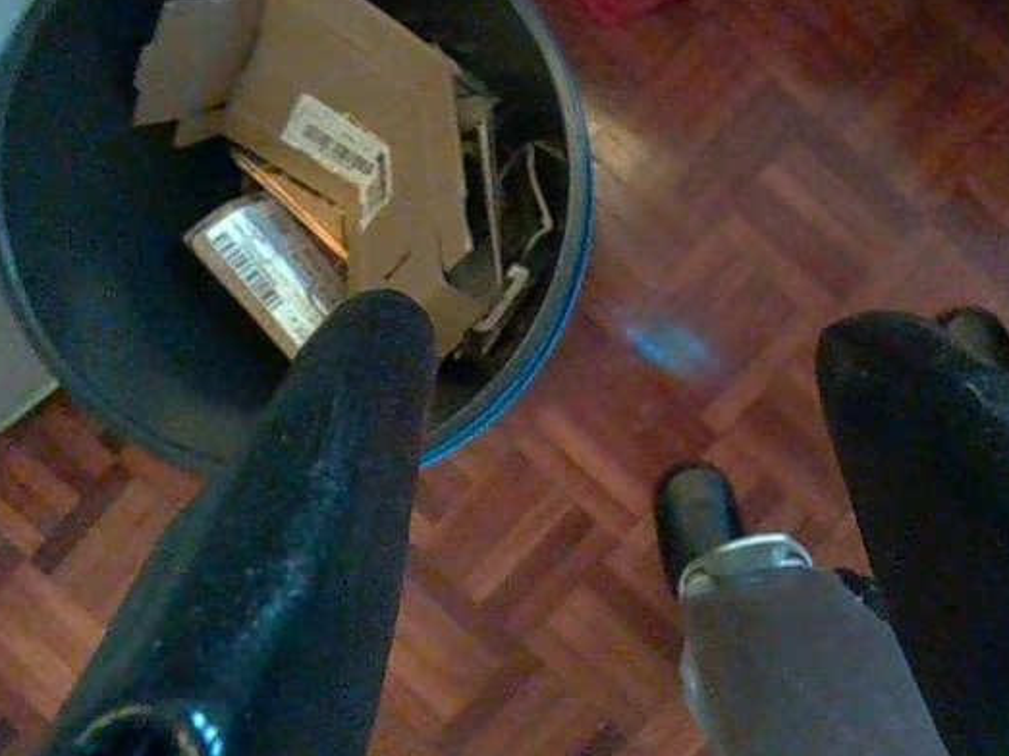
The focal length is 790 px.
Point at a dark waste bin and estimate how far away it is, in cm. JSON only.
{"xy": [116, 363], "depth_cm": 40.2}
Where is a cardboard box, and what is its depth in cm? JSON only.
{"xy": [284, 64], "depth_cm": 46.8}
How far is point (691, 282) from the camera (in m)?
0.65
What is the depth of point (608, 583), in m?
0.66
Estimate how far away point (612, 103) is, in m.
0.64
